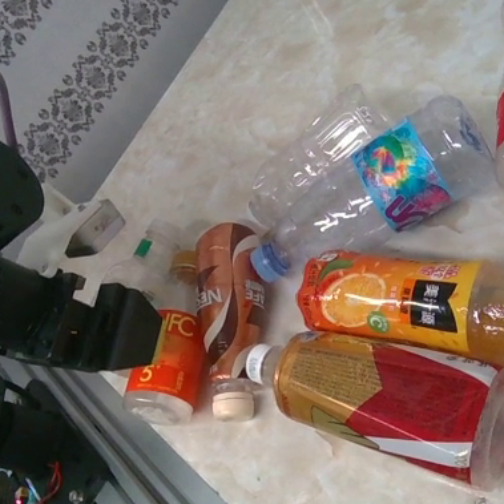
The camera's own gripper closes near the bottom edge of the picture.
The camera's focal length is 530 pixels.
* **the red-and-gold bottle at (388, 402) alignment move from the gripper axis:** Right 6.7 cm and down 10.4 cm.
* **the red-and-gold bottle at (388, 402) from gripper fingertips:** 20.8 cm.
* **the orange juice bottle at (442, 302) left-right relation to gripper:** Right.
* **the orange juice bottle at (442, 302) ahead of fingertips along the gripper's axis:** 20.4 cm.
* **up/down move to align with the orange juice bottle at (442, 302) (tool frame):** Down 6.1 cm.
